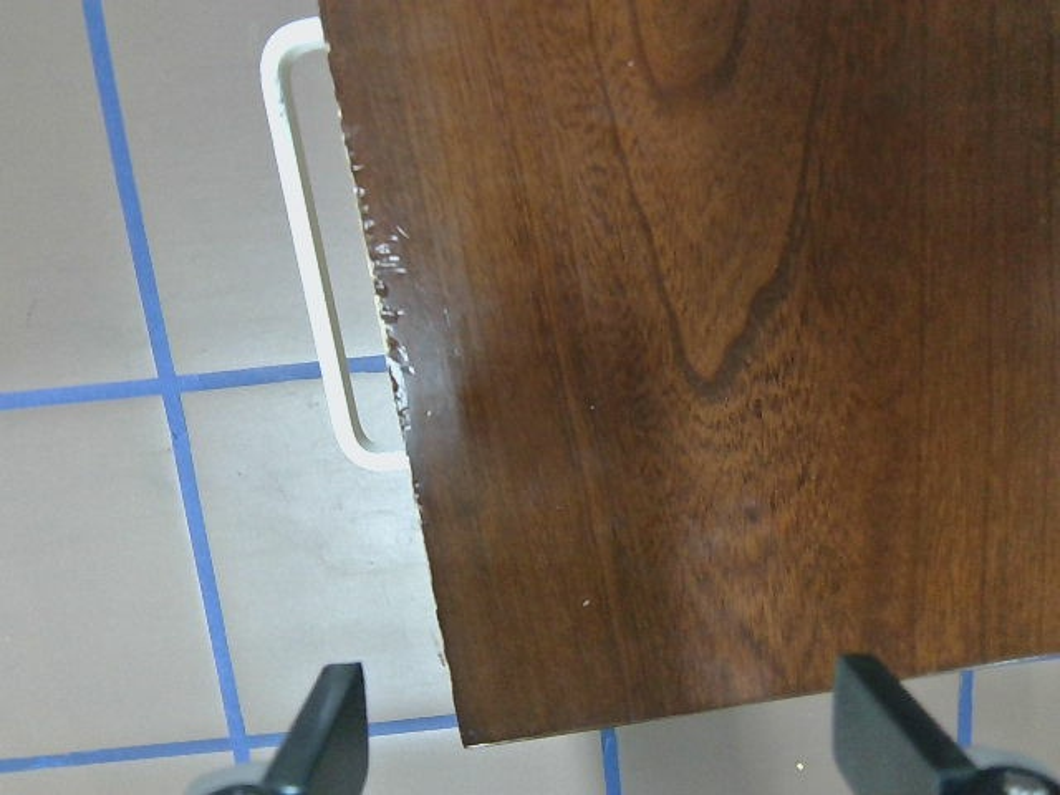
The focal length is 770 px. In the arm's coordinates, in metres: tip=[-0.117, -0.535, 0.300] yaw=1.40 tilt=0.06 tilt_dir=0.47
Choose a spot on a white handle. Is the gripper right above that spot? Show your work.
White handle: pixel (300, 37)
Spot straight below the gripper: (563, 527)
Error right in the picture ≈ -0.089 m
Error up in the picture ≈ 0.167 m
Picture right, in the arm's axes = (cos(yaw), sin(yaw)) = (cos(1.40), sin(1.40)) = (0.170, 0.985)
Picture up, in the arm's axes = (-sin(yaw), cos(yaw)) = (-0.985, 0.170)
Move = error right × picture right + error up × picture up = -0.089 × (0.170, 0.985) + 0.167 × (-0.985, 0.170) = (-0.180, -0.059) m
Goal = tip + move = (-0.117, -0.535) + (-0.180, -0.059) = (-0.297, -0.594) m
Length of the move = √((-0.180)² + (-0.059)²) = 0.189 m
Lined up (within 0.02 m)? 0.189 ≥ 0.02, so no
